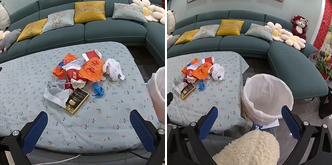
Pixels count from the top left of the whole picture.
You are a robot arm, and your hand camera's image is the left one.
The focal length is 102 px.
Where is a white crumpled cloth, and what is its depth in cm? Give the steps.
Position in the image: (114, 68)
Opposite edges: (105, 61), (124, 79)
Size in the image = √((124 − 105)² + (79 − 61)²) = 26 px
True size ≈ 10.0 cm
Depth = focal length × true size / size in the image = 102 × 10.0 / 26 = 39.2 cm
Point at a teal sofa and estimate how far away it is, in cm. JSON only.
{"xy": [104, 30], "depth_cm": 92.3}
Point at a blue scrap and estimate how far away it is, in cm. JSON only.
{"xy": [98, 89], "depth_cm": 35.2}
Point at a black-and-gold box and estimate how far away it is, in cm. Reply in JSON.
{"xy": [76, 100], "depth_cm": 33.9}
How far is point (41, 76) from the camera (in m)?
0.47
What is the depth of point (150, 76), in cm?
91.8
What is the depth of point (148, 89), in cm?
35.4
